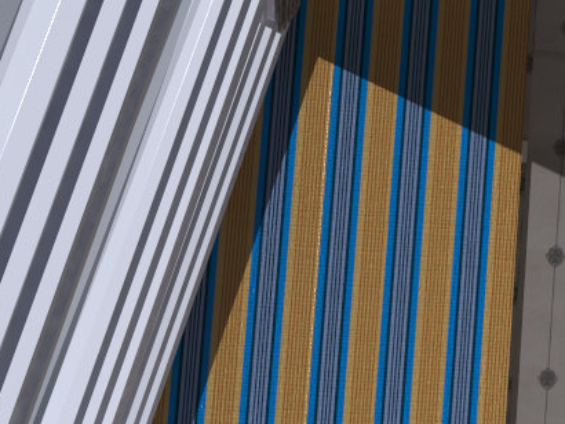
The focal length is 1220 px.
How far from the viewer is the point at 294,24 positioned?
15.4 ft

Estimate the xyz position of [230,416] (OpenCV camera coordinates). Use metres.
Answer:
(-0.19, 0.76, 4.61)

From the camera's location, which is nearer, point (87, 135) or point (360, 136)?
point (87, 135)

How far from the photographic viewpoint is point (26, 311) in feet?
5.29

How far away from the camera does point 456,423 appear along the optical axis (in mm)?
4614

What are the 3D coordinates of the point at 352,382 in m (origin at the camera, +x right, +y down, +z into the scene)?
(0.26, 0.64, 4.62)

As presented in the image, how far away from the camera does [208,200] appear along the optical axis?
4.54 meters

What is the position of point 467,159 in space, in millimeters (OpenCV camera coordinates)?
(712, -204, 4660)

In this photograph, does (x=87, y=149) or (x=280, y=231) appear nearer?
(x=87, y=149)

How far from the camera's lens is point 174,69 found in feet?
25.5

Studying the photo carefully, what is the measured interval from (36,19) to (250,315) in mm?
1959

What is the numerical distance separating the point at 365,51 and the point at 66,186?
125 inches

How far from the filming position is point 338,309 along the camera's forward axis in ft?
15.2

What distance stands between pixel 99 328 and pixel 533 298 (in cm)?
212

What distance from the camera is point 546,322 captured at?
15.3ft

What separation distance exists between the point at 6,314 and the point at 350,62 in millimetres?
3208

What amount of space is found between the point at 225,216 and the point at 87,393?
64.2 inches

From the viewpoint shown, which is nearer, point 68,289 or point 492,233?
point 68,289

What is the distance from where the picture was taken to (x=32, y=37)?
18.9 feet

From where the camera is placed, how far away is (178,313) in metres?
4.53

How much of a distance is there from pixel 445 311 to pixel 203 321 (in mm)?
914
